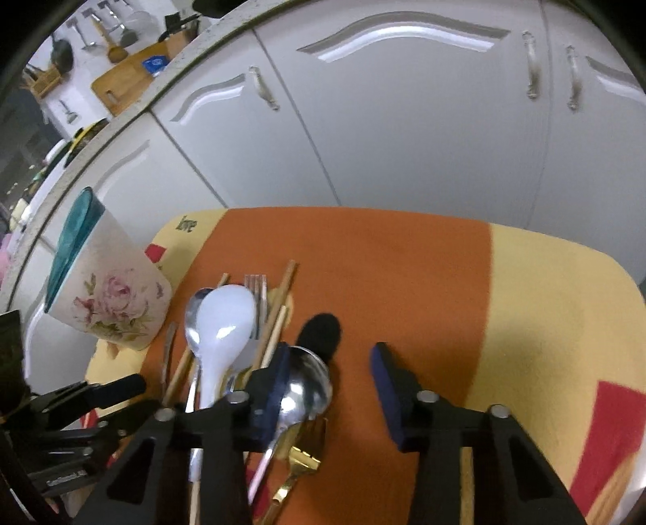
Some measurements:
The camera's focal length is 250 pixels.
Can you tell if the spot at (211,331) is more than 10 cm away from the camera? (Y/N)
Y
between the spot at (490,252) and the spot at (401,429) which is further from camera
spot at (490,252)
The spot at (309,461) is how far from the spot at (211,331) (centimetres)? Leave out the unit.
10.2
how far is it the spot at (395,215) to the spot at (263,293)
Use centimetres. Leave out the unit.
10.7
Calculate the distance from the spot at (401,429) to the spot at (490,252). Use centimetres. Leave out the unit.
11.9
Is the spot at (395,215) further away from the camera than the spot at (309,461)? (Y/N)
Y
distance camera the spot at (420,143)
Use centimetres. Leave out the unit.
35.3
